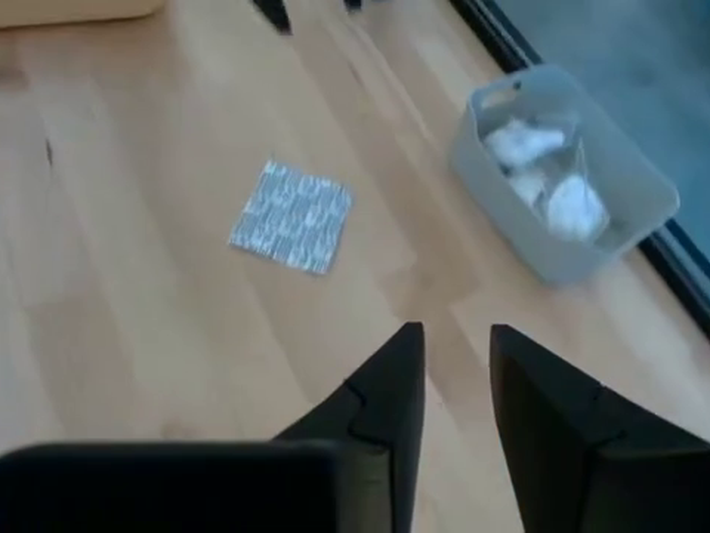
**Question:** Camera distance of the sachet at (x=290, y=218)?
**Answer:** Roughly 0.410 m from the viewpoint.

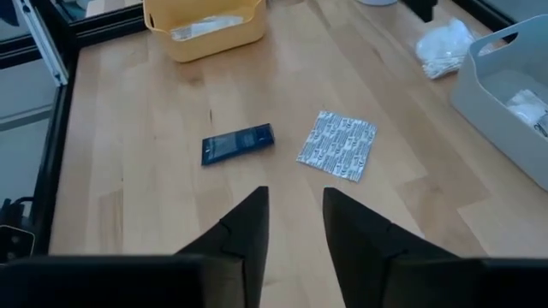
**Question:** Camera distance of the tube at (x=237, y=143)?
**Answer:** Roughly 0.368 m from the viewpoint.

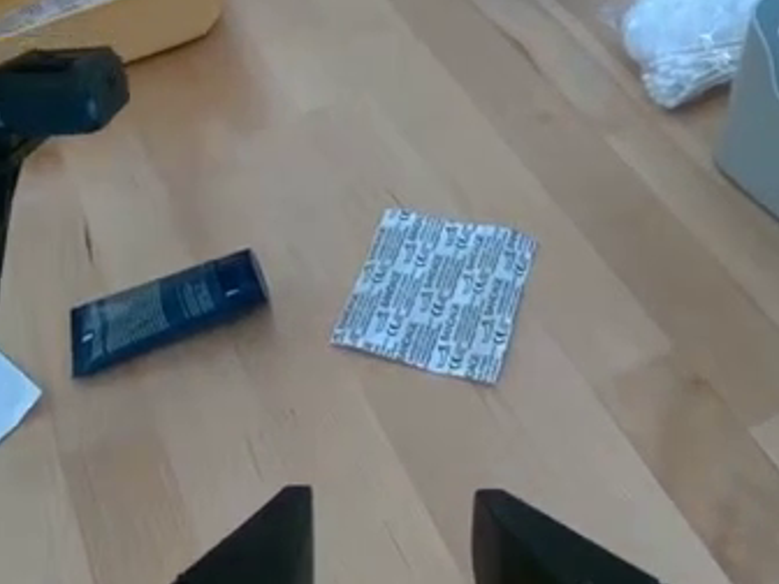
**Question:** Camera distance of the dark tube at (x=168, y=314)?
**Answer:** Roughly 0.364 m from the viewpoint.

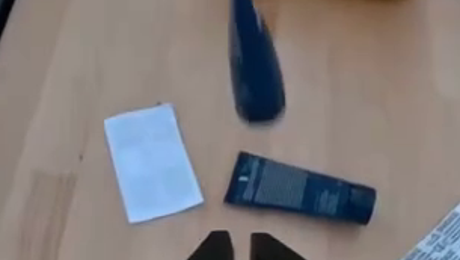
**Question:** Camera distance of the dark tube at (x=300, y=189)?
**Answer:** Roughly 0.350 m from the viewpoint.

